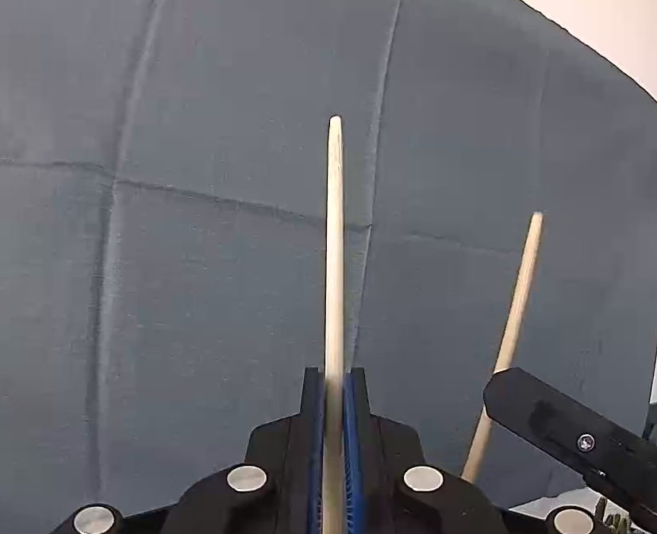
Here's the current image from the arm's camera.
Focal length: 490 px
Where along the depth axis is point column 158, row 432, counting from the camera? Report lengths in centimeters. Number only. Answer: 33.4
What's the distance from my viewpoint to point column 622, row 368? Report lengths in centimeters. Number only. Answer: 61.0
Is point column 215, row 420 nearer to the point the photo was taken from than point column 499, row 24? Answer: Yes
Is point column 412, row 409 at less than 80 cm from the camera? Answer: Yes
